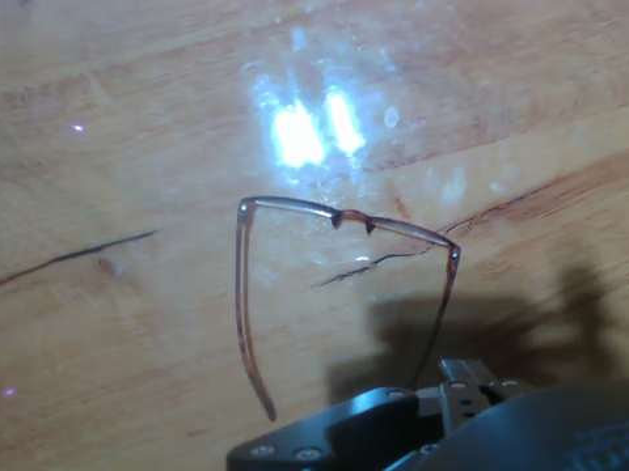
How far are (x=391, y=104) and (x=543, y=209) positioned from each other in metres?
0.11

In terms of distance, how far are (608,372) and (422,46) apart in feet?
0.77

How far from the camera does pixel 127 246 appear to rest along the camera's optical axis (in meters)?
0.38

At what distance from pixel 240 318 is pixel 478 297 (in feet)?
0.49

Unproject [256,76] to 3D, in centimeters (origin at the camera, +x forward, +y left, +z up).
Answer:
(36.3, 3.5, 9.6)

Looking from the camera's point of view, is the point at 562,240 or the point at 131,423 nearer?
the point at 562,240

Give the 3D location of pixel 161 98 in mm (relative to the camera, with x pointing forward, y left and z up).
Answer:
(368, 92, 83)

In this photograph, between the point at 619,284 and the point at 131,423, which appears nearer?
the point at 619,284

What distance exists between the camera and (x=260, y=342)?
0.37 metres

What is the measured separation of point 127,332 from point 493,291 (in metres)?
0.23

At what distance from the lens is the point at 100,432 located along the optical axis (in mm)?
383

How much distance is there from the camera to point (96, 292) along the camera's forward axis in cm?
37.8

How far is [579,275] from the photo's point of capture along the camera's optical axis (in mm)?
358

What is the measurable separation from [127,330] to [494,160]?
0.820 ft

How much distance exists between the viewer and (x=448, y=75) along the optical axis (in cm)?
35.5

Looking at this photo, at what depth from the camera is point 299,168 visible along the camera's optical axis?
365 mm

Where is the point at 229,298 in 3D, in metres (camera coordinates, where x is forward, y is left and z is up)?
(0.373, 0.052, -0.040)

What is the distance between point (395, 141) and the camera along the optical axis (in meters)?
0.36

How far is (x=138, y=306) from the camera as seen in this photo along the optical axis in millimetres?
377

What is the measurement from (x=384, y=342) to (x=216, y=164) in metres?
0.15
